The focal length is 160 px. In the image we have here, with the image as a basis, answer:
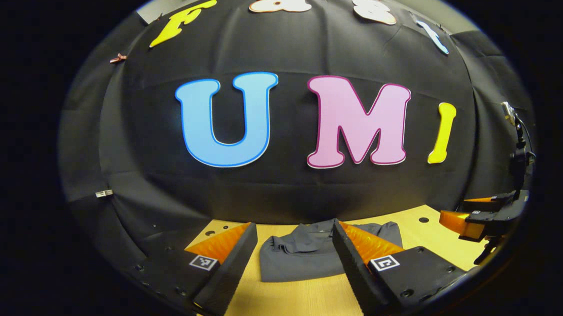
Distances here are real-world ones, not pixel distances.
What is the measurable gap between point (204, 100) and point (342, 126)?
17.25 inches

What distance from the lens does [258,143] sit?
0.472 meters

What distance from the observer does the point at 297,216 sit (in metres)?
0.603

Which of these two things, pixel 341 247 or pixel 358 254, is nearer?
pixel 358 254

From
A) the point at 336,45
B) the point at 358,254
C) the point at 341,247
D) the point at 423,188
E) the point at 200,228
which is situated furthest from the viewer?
the point at 200,228

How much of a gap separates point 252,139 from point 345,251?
0.425m

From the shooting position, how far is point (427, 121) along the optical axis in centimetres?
39.9

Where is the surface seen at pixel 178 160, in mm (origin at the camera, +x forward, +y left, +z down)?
(515, 391, 14)

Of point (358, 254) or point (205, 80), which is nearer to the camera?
point (358, 254)

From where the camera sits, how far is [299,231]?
554mm

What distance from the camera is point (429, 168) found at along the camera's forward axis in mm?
465

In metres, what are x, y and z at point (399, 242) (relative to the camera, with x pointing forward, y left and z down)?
(0.378, -0.413, 0.356)

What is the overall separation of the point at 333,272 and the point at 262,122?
53.4 cm

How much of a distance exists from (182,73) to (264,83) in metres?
0.323

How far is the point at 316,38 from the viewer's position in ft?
1.191

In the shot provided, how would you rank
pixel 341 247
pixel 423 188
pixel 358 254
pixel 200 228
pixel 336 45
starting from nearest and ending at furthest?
pixel 358 254
pixel 341 247
pixel 336 45
pixel 423 188
pixel 200 228

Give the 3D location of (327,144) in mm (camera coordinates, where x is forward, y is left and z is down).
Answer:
(455, -134, -46)

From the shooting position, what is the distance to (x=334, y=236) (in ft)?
0.417

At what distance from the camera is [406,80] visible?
0.359 metres

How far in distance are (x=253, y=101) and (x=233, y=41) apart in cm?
26.5

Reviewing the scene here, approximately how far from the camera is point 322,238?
1.679 feet

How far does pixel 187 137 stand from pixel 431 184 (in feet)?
3.458
